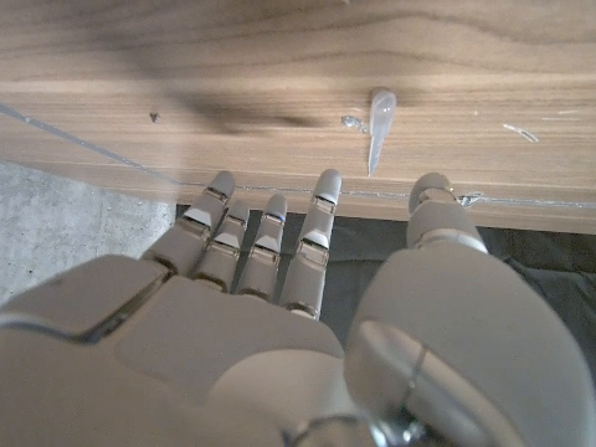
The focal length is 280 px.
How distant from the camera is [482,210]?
0.435m

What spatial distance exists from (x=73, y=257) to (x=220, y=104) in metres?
0.503

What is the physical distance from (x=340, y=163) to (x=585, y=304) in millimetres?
637

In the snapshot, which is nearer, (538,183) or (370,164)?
(370,164)

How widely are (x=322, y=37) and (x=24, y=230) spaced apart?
21.08 inches

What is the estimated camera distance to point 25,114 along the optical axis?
8.37 inches

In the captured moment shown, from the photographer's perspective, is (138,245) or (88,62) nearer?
(88,62)

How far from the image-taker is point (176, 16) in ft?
0.356

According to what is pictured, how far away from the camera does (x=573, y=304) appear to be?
56.5 centimetres

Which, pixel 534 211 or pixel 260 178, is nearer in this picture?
pixel 260 178

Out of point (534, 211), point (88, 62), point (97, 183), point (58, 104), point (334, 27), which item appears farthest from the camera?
point (97, 183)

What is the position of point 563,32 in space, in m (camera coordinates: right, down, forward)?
(0.094, -0.063, 0.104)

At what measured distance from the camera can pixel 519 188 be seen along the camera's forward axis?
0.976ft

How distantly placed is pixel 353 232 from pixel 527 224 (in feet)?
1.036

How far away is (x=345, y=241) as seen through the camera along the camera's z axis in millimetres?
656

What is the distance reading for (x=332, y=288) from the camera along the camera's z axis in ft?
2.148

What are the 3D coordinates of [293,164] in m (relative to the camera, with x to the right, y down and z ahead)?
(-0.005, -0.055, 0.280)

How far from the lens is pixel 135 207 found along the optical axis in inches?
25.26

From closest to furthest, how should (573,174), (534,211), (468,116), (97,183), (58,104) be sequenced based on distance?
(468,116) < (58,104) < (573,174) < (534,211) < (97,183)

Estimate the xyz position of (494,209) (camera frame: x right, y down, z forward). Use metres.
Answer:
(0.288, -0.019, 0.417)

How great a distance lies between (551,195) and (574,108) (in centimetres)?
21.9

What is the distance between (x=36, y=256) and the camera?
43.1 cm

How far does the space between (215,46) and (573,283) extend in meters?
0.757
